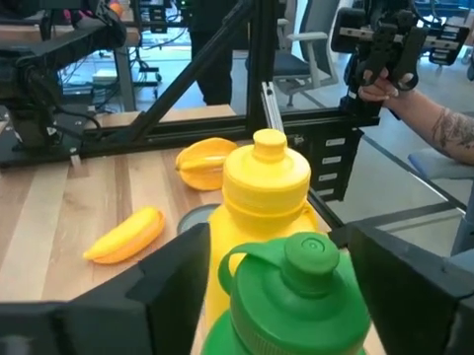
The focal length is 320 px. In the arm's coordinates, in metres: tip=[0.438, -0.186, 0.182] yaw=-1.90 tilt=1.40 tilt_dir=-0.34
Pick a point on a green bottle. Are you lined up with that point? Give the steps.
Green bottle: at (294, 287)
Where the gripper would land if lowered straight down: (282, 251)
Offset right in the picture ≈ 0.003 m
Offset up in the picture ≈ -0.014 m
Picture right, in the arm's axes = (cos(yaw), sin(yaw)) = (cos(-1.90), sin(-1.90)) = (-0.323, -0.946)
Picture up, in the arm's axes = (-sin(yaw), cos(yaw)) = (0.946, -0.323)
Move = offset right × picture right + offset up × picture up = 0.003 × (-0.323, -0.946) + (-0.014) × (0.946, -0.323) = (-0.014, 0.002) m
New position = tip + move = (0.438, -0.186) + (-0.014, 0.002) = (0.424, -0.184) m
Length of the move = √((-0.014)² + 0.002²) = 0.014 m
Lined up (within 0.02 m)? 0.014 < 0.02, so yes
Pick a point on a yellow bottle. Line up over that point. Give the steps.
Yellow bottle: at (263, 198)
Where the gripper would land if lowered straight down: (282, 251)
Offset right in the picture ≈ -0.005 m
Offset up in the picture ≈ 0.050 m
Picture right, in the arm's axes = (cos(yaw), sin(yaw)) = (cos(-1.90), sin(-1.90)) = (-0.323, -0.946)
Picture up, in the arm's axes = (-sin(yaw), cos(yaw)) = (0.946, -0.323)
Move = offset right × picture right + offset up × picture up = -0.005 × (-0.323, -0.946) + 0.050 × (0.946, -0.323) = (0.049, -0.011) m
New position = tip + move = (0.438, -0.186) + (0.049, -0.011) = (0.487, -0.197) m
Length of the move = √(0.049² + (-0.011)²) = 0.050 m
Lined up before the move (within 0.02 m)? 0.050 ≥ 0.02, so no
